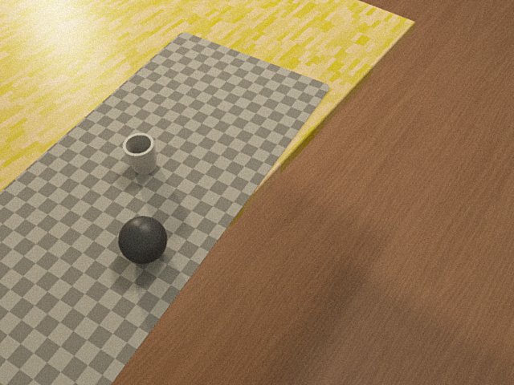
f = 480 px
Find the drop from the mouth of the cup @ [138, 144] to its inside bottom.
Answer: ~51 mm
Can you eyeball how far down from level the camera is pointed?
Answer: ~53°
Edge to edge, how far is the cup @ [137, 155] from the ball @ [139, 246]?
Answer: ~107 mm
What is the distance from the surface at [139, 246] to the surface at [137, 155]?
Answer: ~166 mm
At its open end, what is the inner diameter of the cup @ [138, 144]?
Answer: ~40 mm
